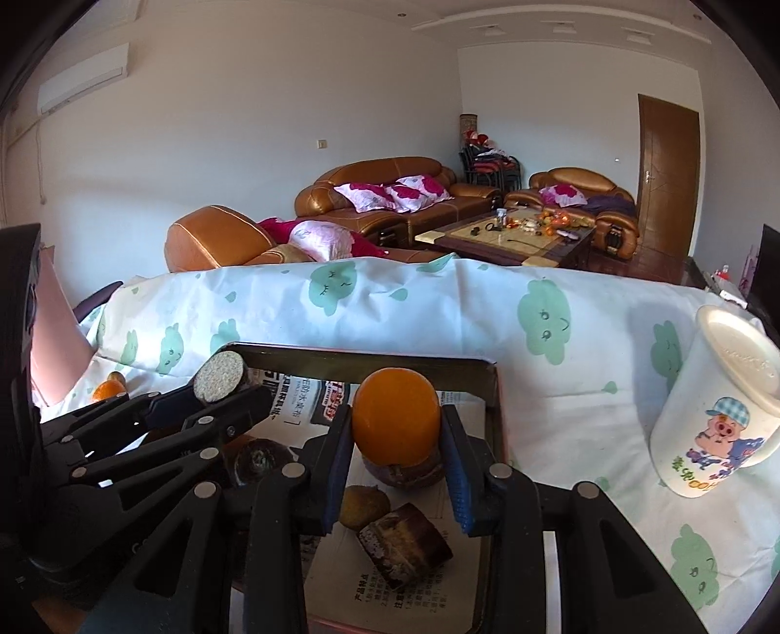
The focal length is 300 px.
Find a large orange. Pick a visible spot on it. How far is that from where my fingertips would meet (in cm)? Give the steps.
Where the fingertips would meet: pixel (396, 418), depth: about 12.9 cm
Large orange: pixel (396, 421), depth: about 10.2 cm
Forward = object depth - fingertip depth = 10.2 - 12.9 = -2.7 cm
Right of the fingertips: about 0.0 cm
Down from the fingertips: about -0.7 cm
Distance = sqrt(forward^2 + right^2 + down^2) = sqrt((-2.7)^2 + 0.0^2 + (-0.7)^2) = 2.8 cm
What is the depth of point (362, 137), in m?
2.587
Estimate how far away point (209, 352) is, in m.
0.261
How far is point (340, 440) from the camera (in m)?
0.092
